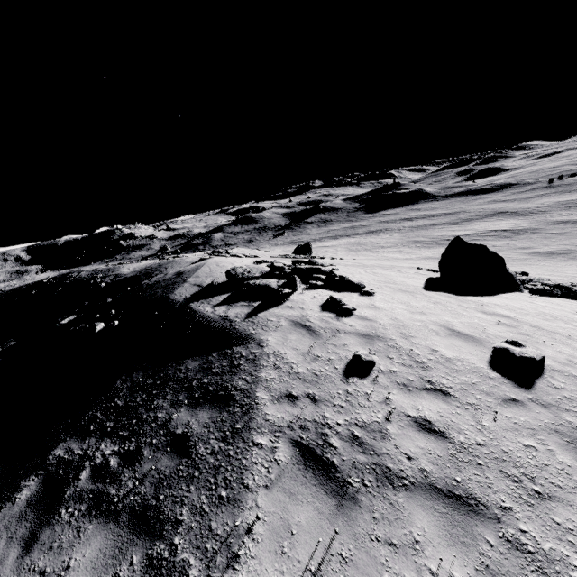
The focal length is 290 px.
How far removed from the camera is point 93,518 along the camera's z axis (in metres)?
3.97

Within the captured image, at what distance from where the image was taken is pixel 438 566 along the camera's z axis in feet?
10.1

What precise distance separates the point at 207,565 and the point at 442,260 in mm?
16460

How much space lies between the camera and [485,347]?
23.7 ft

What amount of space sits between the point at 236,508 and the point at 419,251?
44850 millimetres

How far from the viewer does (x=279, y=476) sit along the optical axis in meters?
4.00

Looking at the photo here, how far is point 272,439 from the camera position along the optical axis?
455 cm

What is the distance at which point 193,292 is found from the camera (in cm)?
1113

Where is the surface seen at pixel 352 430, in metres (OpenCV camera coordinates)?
(1.04, 2.32, 4.71)

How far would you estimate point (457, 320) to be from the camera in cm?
882

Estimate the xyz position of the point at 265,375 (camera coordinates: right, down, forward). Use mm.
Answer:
(-477, 1803, 5980)

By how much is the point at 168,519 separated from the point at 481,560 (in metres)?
3.73

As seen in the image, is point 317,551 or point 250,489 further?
point 250,489

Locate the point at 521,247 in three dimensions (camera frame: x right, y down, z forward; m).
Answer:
(30.47, -5.36, 37.72)

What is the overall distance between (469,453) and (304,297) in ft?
21.7

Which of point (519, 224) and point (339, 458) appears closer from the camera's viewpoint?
point (339, 458)

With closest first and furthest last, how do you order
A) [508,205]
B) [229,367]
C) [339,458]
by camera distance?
[339,458] < [229,367] < [508,205]

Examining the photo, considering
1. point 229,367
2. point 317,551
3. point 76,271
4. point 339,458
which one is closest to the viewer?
point 317,551

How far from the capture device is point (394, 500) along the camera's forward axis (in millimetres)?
3707

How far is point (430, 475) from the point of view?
4.01 m

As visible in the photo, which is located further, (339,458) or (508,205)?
(508,205)

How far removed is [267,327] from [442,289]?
29.0 feet

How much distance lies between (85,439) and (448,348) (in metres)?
8.10
